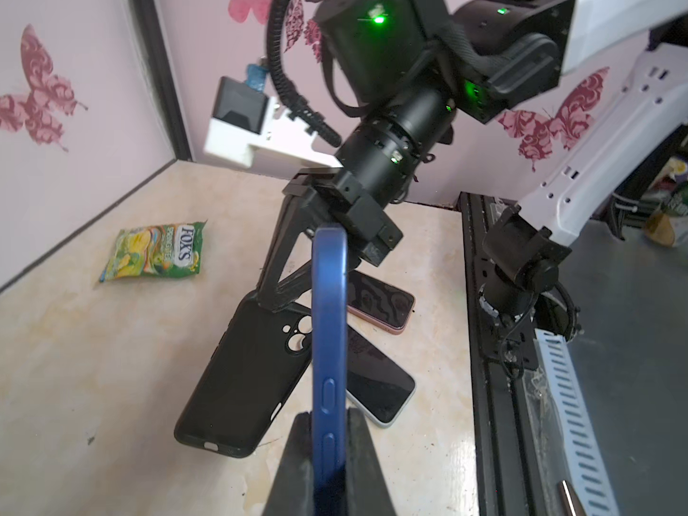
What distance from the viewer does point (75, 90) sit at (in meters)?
0.571

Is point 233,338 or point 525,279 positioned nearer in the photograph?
point 233,338

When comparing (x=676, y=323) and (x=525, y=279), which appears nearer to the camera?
(x=525, y=279)

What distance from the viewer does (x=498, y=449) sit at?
37.0cm

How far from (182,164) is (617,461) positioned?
3.012 ft

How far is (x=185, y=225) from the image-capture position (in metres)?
0.567

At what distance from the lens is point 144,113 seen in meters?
0.730

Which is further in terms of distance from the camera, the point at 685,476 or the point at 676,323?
the point at 676,323

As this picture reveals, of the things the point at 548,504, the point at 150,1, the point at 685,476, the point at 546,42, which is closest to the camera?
the point at 546,42

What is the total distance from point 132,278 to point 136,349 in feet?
0.455

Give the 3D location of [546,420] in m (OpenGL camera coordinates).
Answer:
(0.234, -0.177, -0.393)

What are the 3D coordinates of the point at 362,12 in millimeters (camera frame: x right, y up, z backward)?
(10, 132, -181)

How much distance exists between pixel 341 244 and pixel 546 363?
481 mm

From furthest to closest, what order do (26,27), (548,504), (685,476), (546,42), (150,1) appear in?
1. (150,1)
2. (26,27)
3. (685,476)
4. (548,504)
5. (546,42)

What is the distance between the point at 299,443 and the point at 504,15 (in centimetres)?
27.1

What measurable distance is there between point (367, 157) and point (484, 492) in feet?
1.098

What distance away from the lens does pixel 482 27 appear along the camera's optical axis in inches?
8.90

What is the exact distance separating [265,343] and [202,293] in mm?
289

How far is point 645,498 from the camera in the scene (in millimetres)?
347

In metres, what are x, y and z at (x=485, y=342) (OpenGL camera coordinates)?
(0.193, -0.108, -0.456)

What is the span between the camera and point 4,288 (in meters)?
0.488

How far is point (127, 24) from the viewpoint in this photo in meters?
0.647

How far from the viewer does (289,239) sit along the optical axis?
0.737 feet
